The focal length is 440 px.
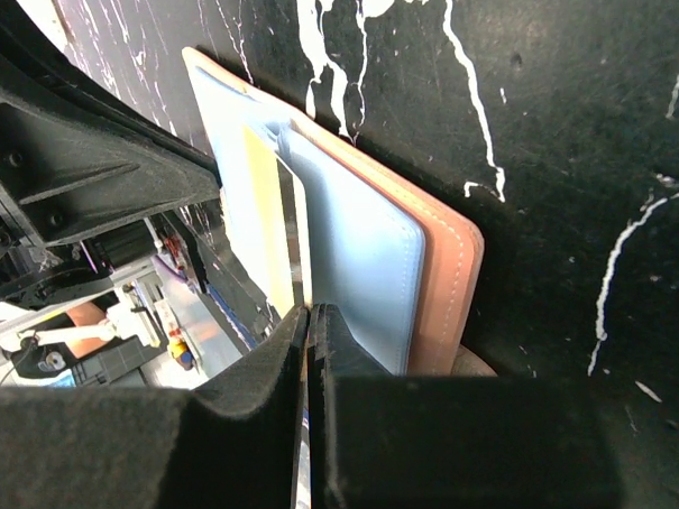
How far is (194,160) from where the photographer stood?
0.197m

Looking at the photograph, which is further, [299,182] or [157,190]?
[157,190]

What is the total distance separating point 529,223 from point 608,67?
3.0 centimetres

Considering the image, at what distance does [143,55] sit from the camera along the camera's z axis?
252 mm

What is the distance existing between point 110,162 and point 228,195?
5.0cm

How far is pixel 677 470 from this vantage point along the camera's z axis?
0.080 metres

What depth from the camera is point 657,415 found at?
7.9 cm

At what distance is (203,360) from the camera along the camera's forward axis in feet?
2.451

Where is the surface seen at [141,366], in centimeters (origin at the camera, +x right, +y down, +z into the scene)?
(-109.3, 61.8, 241.0)

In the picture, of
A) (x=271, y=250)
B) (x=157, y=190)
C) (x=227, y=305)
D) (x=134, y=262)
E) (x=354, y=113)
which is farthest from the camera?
(x=134, y=262)

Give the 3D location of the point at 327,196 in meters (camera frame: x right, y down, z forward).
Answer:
(-0.003, -0.016, 0.125)

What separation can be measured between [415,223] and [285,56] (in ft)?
0.222

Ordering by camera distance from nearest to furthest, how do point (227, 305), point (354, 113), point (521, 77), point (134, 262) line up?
point (521, 77)
point (354, 113)
point (227, 305)
point (134, 262)

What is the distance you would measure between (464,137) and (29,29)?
18.9 centimetres

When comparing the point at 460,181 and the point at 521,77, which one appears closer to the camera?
the point at 521,77

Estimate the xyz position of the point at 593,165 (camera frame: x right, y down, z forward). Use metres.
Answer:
(0.040, -0.014, 0.069)

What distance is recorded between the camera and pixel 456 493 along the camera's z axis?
0.029m

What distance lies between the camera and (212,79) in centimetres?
16.5

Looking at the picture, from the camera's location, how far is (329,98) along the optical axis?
0.120 m

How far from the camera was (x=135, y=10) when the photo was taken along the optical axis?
227mm

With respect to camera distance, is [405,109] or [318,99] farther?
[318,99]

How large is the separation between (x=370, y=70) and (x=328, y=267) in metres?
0.061

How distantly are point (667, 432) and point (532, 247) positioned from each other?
0.040 m
